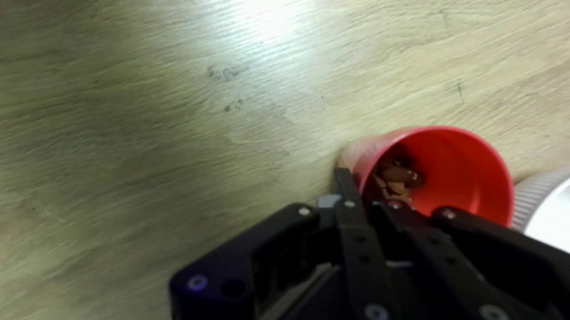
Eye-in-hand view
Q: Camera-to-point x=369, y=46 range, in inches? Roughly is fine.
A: 11 inches
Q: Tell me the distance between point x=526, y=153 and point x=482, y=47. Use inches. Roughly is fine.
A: 4 inches
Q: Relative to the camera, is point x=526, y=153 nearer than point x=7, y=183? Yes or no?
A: no
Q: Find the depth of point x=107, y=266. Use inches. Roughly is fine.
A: 11 inches
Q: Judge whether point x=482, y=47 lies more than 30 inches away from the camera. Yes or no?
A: no
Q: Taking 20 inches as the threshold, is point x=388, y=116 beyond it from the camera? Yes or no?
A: no
